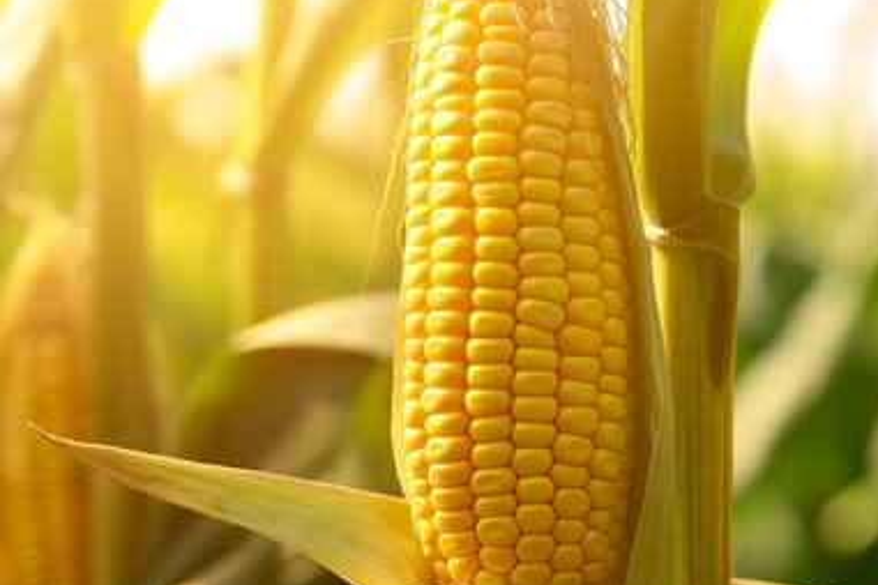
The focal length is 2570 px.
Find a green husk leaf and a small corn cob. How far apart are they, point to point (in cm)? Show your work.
Green husk leaf: pixel (284, 512), depth ≈ 62.9 cm
Small corn cob: pixel (515, 256), depth ≈ 61.9 cm
Gap in the image plane ≈ 8.5 cm
Depth gap = 62.9 - 61.9 = 1.0 cm
Distance = √(gap in the image plane² + depth gap²) = √(8.5² + 1.0²) = 8.6 cm
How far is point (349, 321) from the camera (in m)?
0.932
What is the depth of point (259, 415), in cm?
96.4
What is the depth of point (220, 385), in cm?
95.7
